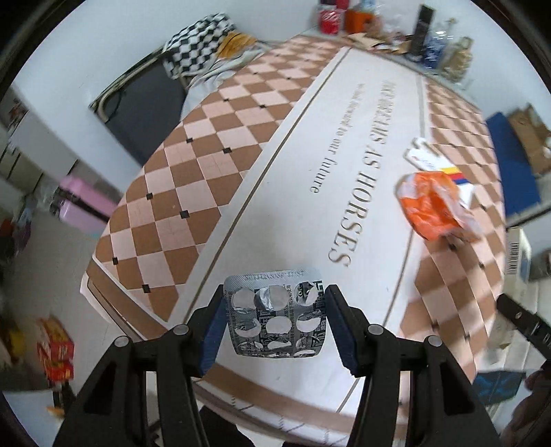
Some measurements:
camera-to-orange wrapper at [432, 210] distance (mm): 264
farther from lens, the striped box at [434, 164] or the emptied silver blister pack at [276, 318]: striped box
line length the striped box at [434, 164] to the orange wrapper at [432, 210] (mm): 126
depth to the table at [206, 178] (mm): 326
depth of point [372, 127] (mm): 352
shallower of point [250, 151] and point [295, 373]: point [295, 373]
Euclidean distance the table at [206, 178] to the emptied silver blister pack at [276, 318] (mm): 280
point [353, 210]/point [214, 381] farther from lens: point [353, 210]
